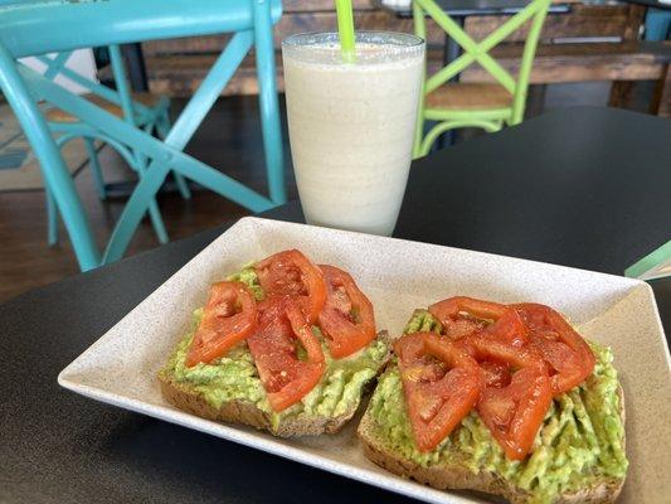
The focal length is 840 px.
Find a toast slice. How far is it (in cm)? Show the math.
Position in the image: (292, 415)
Edge pixels: (169, 402), (373, 379)
Apparent span = √((373 - 169)² + (402 - 379)²) = 205 px
Real span ≈ 10.4 cm
Depth = focal length × real span / apparent span = 840 × 10.4 / 205 = 42.6 cm
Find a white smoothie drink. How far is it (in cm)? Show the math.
Position in the image: (353, 125)
Edge pixels: (350, 228), (360, 32)
Apparent span = √((360 - 350)² + (228 - 32)²) = 196 px
Real span ≈ 12.6 cm
Depth = focal length × real span / apparent span = 840 × 12.6 / 196 = 54.0 cm
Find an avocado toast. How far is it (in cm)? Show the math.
Position in the image: (249, 387)
Edge pixels: (159, 379), (385, 362)
Apparent span = √((385 - 159)² + (379 - 362)²) = 227 px
Real span ≈ 11.8 cm
Depth = focal length × real span / apparent span = 840 × 11.8 / 227 = 43.7 cm
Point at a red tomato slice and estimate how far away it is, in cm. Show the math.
Position in the image: (513, 396)
Edge pixels: (496, 339), (526, 454)
Apparent span = √((526 - 496)² + (454 - 339)²) = 119 px
Real span ≈ 5.8 cm
Depth = focal length × real span / apparent span = 840 × 5.8 / 119 = 40.9 cm
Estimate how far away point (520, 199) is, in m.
0.658
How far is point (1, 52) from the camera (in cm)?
61.3
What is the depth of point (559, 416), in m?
0.409
